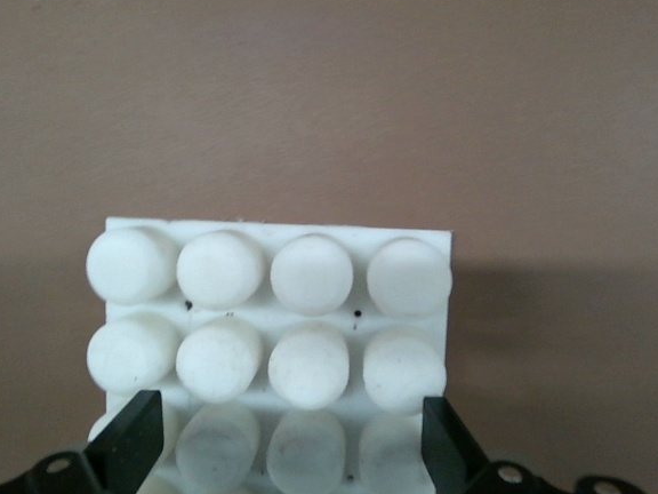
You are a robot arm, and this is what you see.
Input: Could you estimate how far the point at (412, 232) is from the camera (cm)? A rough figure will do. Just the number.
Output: 16
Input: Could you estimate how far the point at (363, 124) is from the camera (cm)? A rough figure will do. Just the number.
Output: 16
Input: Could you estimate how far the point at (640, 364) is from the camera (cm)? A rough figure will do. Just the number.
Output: 16
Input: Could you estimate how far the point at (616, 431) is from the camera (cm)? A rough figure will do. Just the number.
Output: 17
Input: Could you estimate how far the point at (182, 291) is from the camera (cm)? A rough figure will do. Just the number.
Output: 15
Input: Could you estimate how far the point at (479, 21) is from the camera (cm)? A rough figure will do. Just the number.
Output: 16
